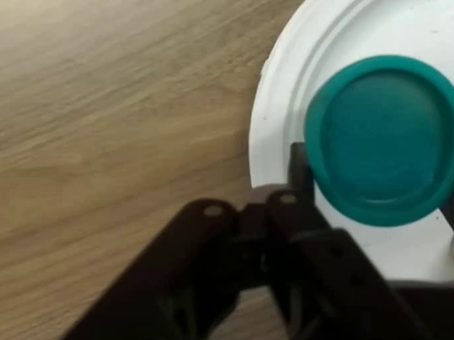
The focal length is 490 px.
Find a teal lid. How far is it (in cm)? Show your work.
Location: (385, 124)
Edges: (362, 60), (415, 220)
Apparent size = sqrt((415 - 362)**2 + (220 - 60)**2) = 169 px
Physical size ~ 5.3 cm
Depth = focal length * physical size / apparent size = 490 * 5.3 / 169 = 15.4 cm
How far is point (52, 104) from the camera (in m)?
0.23
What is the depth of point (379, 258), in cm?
25.3
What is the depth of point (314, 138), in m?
0.15
